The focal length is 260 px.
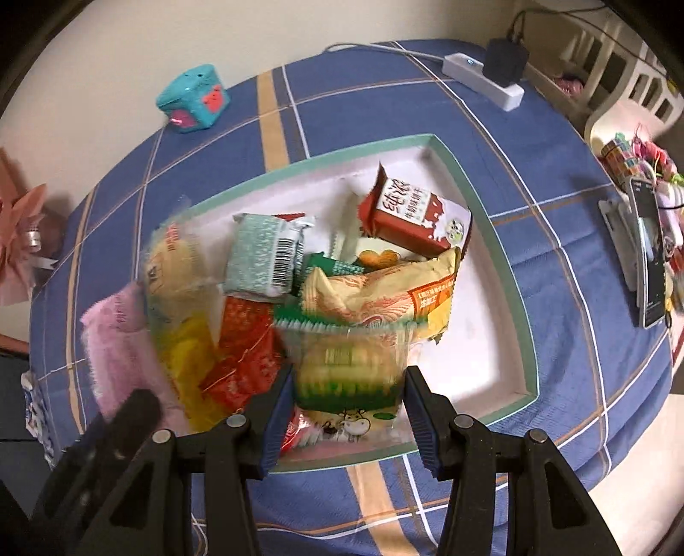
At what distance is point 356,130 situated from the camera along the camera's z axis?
23.6cm

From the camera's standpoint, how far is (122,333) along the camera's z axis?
10.1cm

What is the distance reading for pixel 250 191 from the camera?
0.217 m

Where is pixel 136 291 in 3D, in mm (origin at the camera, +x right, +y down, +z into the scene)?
(-118, -6, 113)

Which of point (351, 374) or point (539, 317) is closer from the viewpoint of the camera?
point (351, 374)

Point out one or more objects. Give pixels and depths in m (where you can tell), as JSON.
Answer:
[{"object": "pink packet", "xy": [119, 342]}, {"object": "white power strip", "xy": [483, 81]}, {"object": "beige packet", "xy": [384, 296], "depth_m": 0.136}, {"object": "tray", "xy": [504, 266], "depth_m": 0.165}, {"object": "brown milk carton", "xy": [411, 213], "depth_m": 0.161}]

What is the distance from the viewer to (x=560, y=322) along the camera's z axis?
0.171 meters

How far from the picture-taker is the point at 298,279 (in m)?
0.177

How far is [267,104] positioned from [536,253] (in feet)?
1.184

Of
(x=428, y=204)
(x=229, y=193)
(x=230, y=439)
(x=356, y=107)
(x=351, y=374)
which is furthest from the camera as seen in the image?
(x=356, y=107)

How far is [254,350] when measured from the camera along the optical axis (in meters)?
0.160

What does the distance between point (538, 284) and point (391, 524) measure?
235 millimetres

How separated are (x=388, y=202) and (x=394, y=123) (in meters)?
0.147

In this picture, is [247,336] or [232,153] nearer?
[247,336]

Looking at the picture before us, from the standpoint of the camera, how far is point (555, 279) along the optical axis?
17.9 centimetres

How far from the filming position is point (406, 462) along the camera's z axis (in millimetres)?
168

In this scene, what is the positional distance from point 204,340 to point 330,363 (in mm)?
125

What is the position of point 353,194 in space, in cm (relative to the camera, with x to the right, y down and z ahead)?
(0.6, -9.3, 21.8)
